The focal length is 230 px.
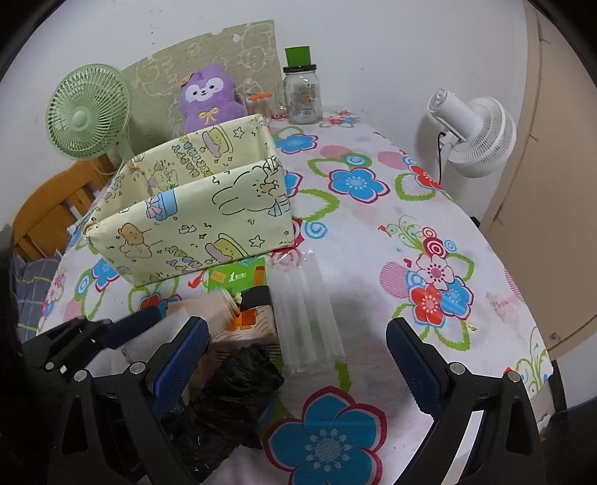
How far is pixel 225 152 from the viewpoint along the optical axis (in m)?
0.27

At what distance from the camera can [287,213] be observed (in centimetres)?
19.1

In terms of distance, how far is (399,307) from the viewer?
17.5cm

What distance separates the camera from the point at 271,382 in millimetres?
132

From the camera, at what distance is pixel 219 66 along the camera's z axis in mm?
391

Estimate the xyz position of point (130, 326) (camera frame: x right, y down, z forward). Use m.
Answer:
(-0.120, 0.051, 0.128)

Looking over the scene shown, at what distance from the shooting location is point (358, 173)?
0.30 metres

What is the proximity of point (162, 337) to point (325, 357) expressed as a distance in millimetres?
120

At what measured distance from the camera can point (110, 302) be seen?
8.26 inches

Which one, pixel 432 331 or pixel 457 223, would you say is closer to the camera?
pixel 432 331

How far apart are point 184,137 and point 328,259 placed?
233 mm

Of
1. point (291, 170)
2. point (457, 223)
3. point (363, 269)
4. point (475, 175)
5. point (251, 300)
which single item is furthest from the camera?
point (475, 175)

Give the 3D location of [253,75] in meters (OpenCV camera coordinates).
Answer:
(-0.108, -0.452, 0.441)

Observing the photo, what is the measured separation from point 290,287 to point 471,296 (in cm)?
17.2

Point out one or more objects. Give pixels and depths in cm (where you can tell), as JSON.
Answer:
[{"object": "black bag", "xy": [231, 395], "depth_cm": 12.2}, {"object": "clear pack", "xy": [305, 321]}, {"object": "yellow box", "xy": [202, 220], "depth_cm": 17.2}]

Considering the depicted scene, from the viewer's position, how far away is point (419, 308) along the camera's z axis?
170 millimetres

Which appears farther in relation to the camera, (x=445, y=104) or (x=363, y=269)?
(x=445, y=104)

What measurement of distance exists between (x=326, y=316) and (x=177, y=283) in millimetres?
155
